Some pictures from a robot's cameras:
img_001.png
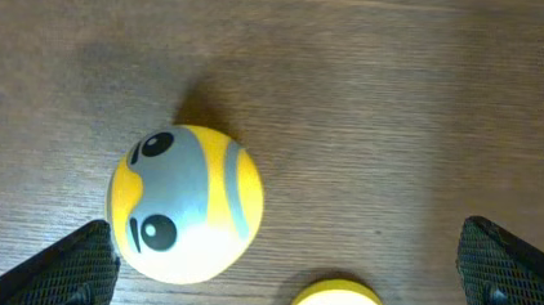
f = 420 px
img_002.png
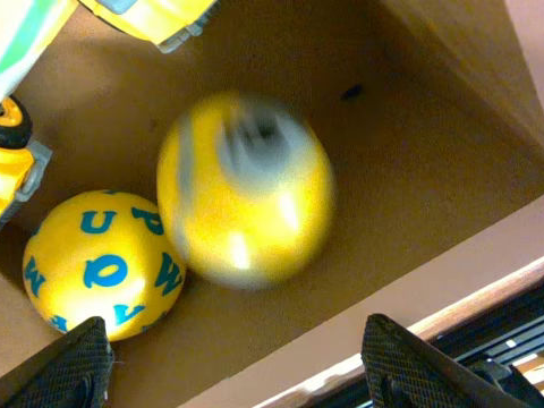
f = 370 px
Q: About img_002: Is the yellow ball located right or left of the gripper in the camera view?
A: left
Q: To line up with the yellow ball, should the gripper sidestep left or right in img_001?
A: left
